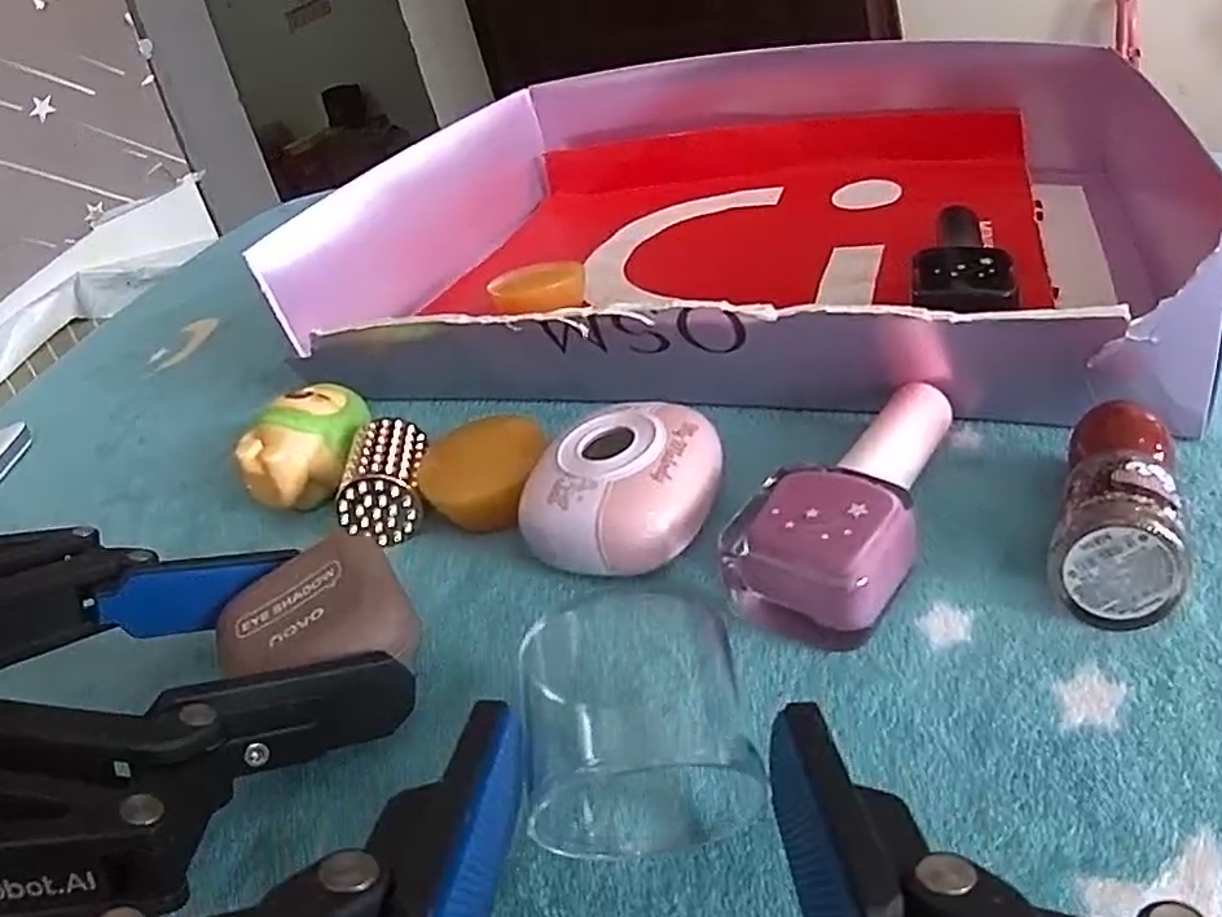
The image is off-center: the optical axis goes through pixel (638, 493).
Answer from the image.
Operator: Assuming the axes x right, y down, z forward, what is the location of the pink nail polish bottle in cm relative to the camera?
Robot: (3.4, 0.6, 15.2)
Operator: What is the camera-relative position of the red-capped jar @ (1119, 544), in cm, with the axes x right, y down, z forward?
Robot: (8.9, 0.4, 13.0)
